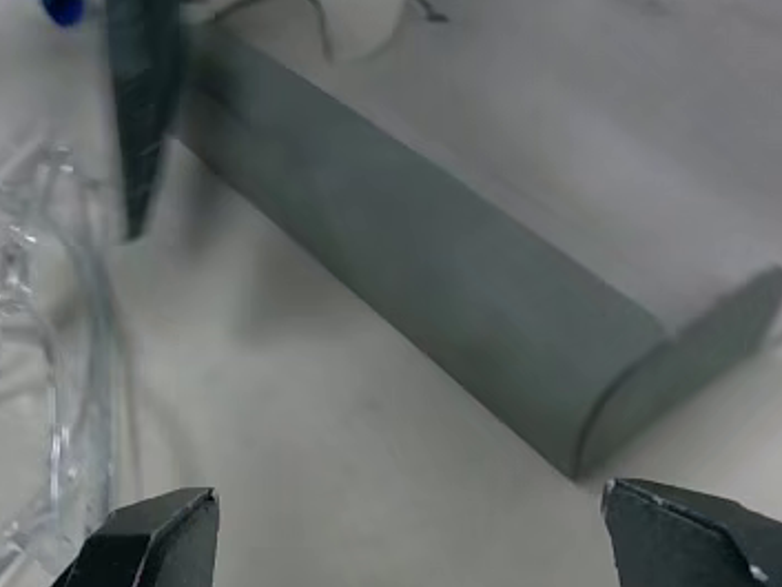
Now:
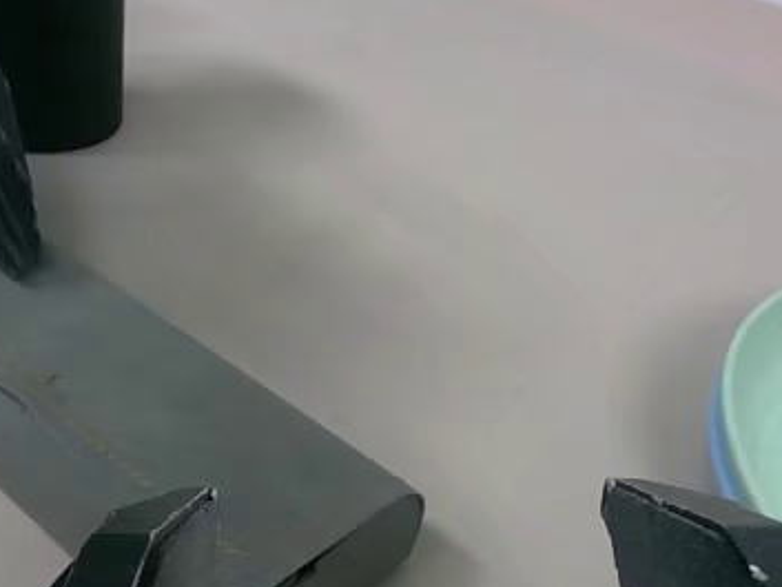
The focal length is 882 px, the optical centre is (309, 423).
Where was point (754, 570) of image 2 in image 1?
on the gripper
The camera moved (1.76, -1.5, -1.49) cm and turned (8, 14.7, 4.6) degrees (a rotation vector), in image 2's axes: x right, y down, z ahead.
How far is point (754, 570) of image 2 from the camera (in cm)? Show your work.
Same point in image 1: it moves with the camera, so can't triangulate
Depth by eye ≈ 7.3 cm
